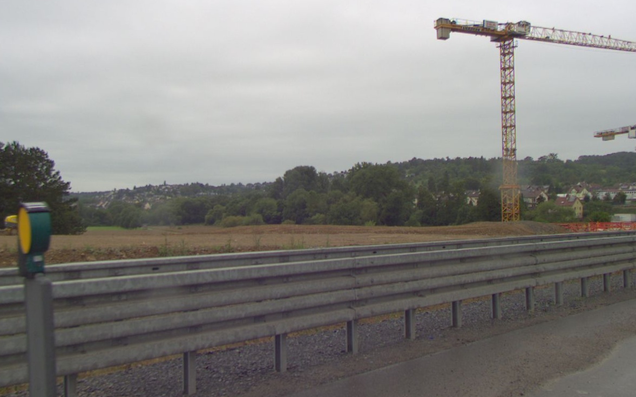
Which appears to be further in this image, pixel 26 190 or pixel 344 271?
pixel 26 190

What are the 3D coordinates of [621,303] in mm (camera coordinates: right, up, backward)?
(4689, -1573, -8794)

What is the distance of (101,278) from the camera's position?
10.7 m

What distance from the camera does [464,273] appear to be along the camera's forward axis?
22.9ft

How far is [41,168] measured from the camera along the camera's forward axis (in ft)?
241

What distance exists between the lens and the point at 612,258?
1029 centimetres

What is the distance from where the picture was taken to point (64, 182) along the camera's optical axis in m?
75.0

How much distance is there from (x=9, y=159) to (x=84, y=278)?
74.5m

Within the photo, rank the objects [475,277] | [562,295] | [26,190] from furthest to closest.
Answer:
[26,190], [562,295], [475,277]

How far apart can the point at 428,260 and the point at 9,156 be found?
266 feet

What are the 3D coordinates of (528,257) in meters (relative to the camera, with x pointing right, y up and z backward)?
(3.03, -0.82, -8.08)

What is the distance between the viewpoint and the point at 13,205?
7060 centimetres

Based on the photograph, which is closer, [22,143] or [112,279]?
[112,279]

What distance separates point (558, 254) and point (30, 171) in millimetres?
74606

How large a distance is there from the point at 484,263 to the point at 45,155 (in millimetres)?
79585

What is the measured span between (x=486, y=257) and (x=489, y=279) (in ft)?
0.99

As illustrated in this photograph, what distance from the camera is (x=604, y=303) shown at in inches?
353

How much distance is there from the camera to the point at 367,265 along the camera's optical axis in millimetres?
5786

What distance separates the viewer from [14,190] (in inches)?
2763

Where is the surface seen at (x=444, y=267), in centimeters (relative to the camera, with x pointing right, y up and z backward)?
(151, -81, -663)

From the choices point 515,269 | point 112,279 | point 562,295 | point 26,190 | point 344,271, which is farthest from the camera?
point 26,190

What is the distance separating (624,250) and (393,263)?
6.61 m

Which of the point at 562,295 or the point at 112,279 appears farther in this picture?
the point at 112,279
